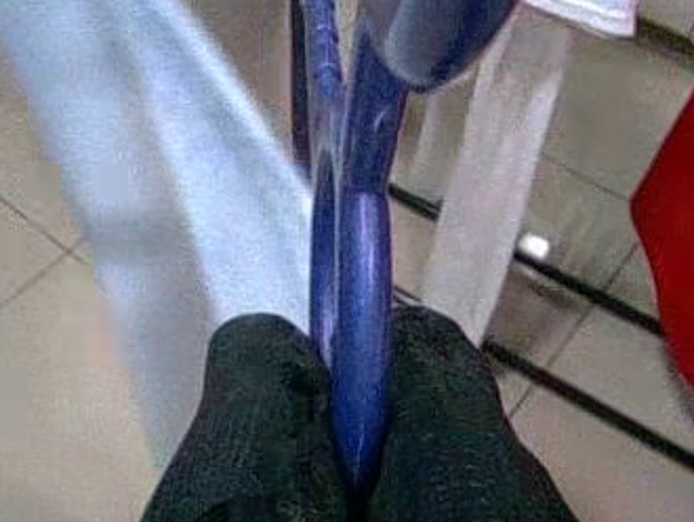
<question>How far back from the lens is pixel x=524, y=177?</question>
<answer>28.2 inches</answer>
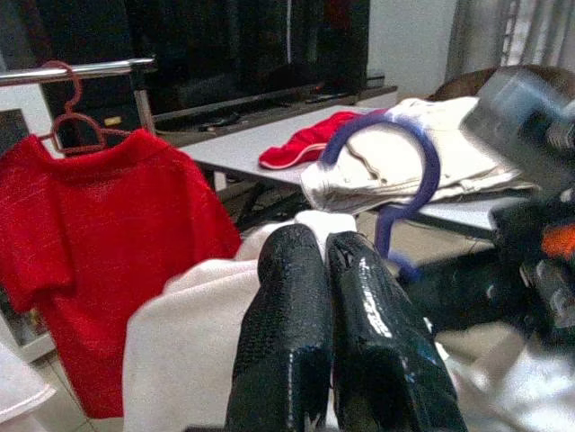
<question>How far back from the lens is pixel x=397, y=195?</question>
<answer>19.5 inches</answer>
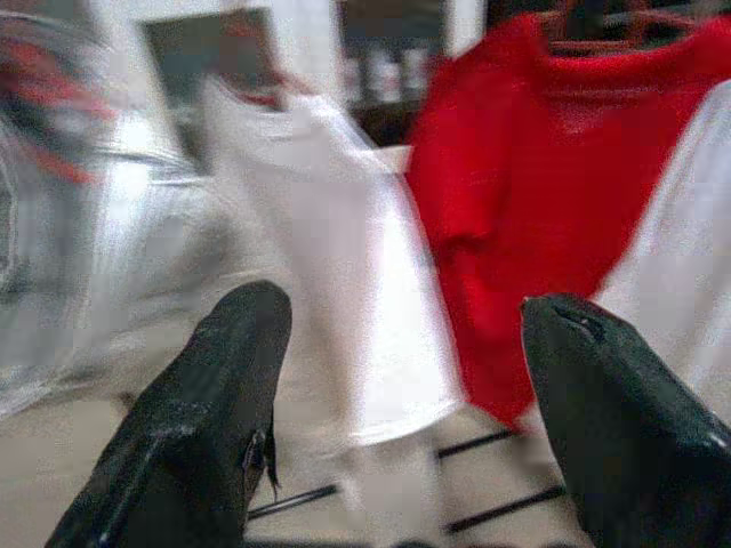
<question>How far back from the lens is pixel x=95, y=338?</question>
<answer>12.7 inches</answer>
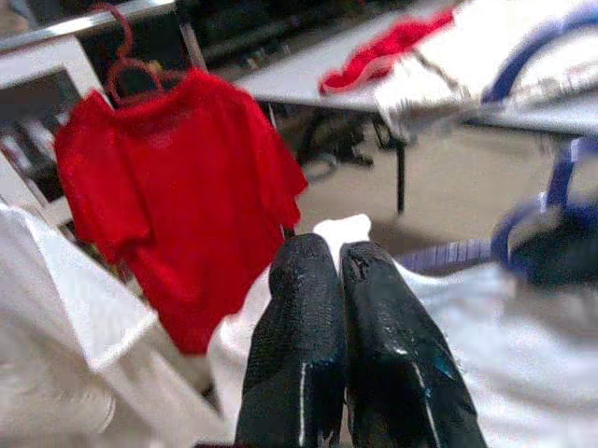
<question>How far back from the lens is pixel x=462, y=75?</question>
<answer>18.9 inches</answer>
